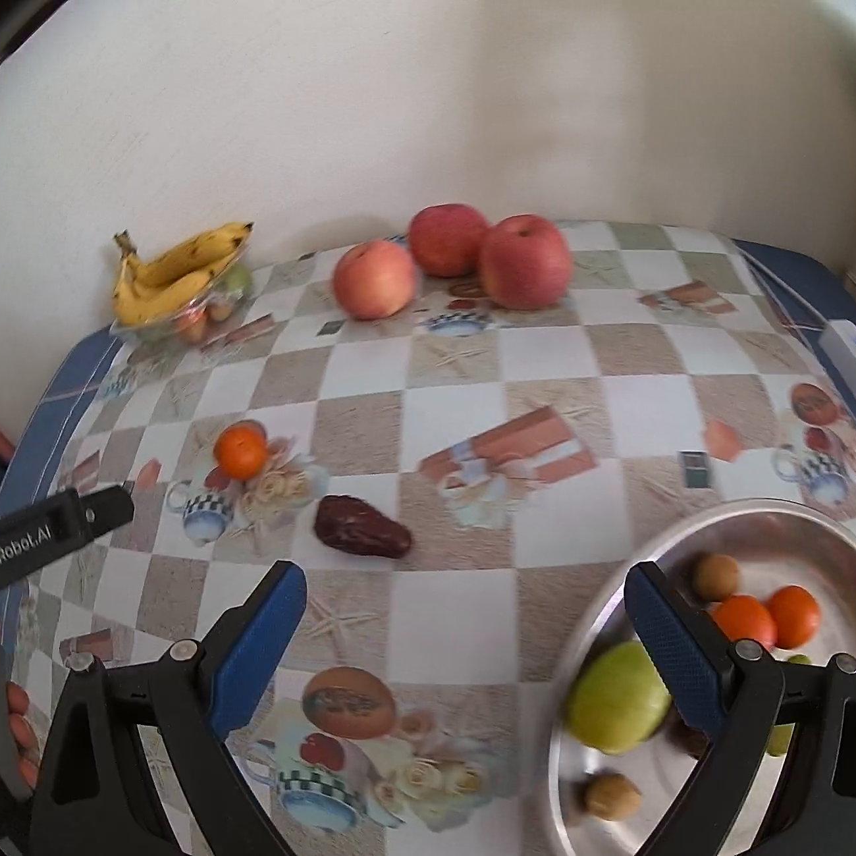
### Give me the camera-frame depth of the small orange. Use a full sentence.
Measured from the camera, the small orange is 23.9 cm away.

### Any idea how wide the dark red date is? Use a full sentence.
The dark red date has a width of 2.8 cm.

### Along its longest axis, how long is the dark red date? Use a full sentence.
The maximum extent of the dark red date is roughly 5.4 cm.

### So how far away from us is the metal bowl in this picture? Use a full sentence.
In camera coordinates, the metal bowl has a depth of 17.2 cm.

